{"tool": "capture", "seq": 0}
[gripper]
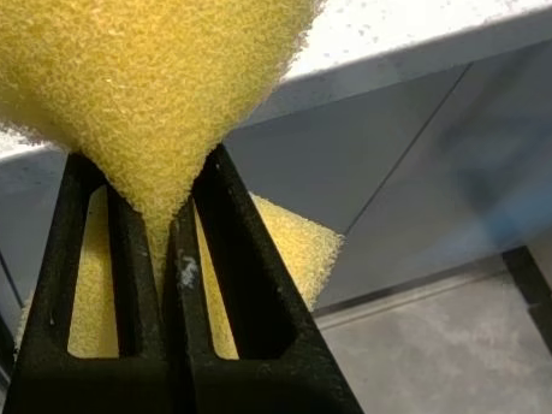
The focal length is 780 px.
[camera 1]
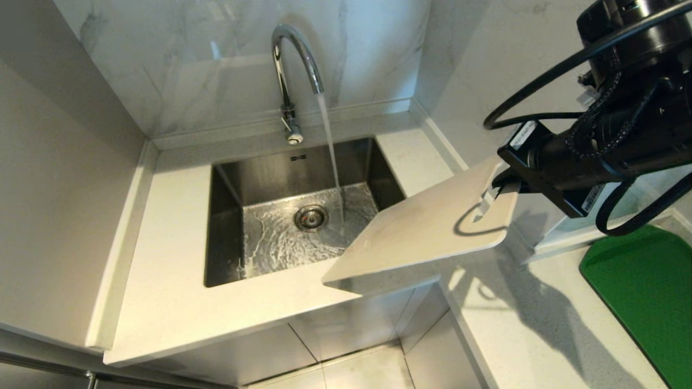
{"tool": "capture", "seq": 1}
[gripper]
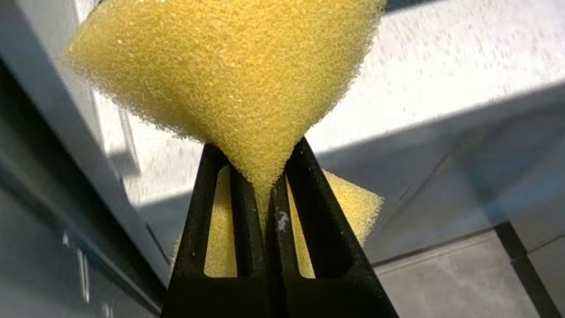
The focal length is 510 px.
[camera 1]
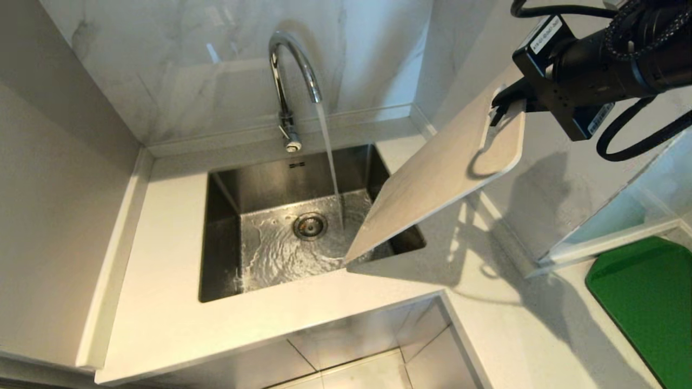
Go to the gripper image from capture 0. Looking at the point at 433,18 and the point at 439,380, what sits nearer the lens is the point at 433,18.
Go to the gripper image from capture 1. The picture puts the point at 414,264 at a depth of 105.1 cm.
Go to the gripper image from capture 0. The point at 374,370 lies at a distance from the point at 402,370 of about 3.4 cm.
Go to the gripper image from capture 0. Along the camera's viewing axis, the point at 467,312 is 111.3 cm out.
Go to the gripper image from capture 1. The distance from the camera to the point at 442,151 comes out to 47.6 cm.
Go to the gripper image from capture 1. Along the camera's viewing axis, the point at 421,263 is 105.4 cm out.
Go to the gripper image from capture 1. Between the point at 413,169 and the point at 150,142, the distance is 25.7 cm.
